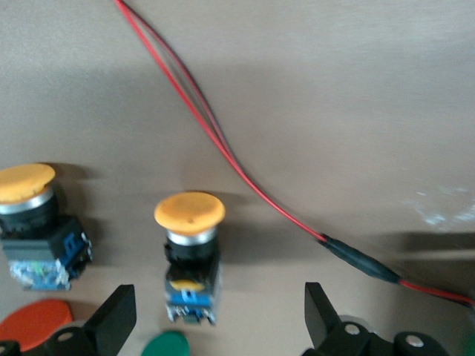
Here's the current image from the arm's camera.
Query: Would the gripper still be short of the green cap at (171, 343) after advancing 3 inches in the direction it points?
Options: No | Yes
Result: No
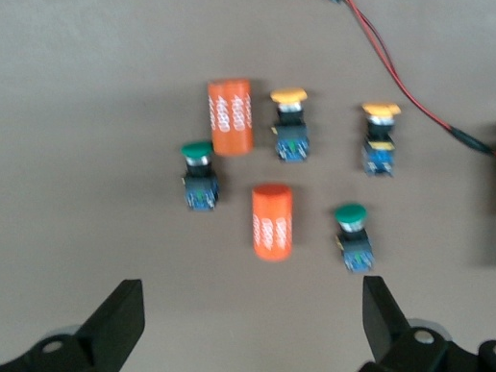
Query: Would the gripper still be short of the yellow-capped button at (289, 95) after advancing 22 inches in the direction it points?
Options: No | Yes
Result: No
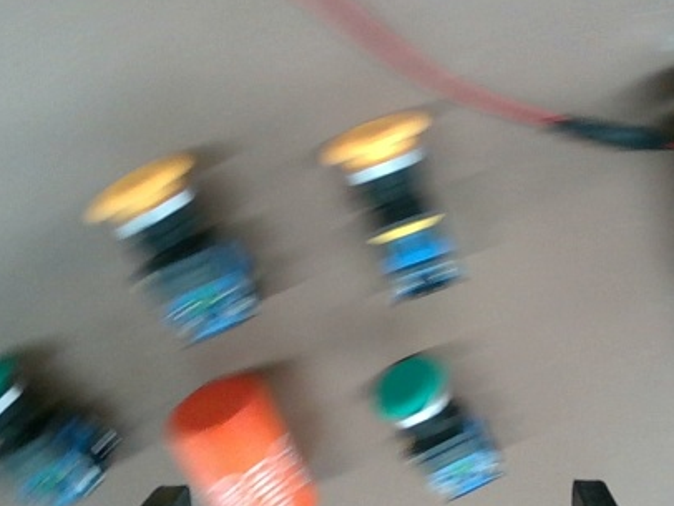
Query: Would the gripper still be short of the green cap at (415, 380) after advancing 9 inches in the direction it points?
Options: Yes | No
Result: No
